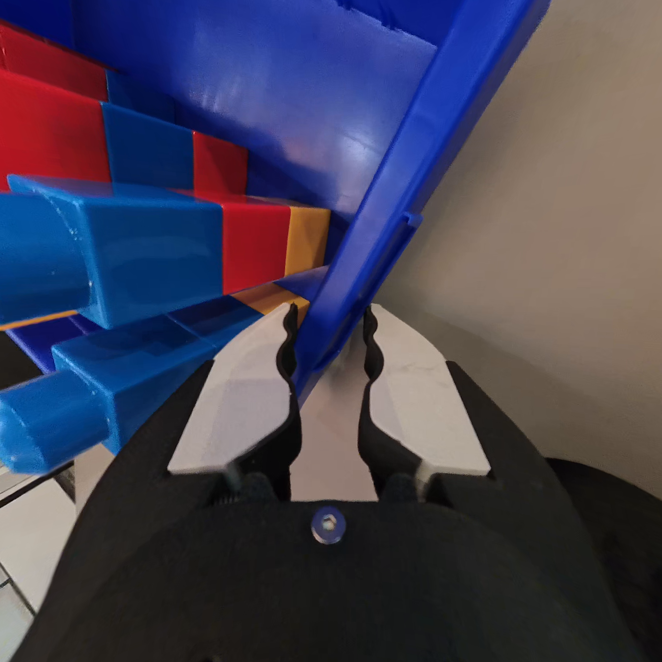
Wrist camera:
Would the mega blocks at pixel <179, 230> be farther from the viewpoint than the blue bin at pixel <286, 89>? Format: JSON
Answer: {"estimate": false}
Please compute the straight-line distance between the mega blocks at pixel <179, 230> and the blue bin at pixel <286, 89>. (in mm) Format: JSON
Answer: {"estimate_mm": 112}
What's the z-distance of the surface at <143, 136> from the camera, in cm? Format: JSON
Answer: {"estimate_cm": 11.1}
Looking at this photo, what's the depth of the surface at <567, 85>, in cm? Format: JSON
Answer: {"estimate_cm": 9.9}
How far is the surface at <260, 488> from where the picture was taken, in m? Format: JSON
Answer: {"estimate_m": 0.057}
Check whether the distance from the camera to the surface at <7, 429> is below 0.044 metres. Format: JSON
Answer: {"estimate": false}
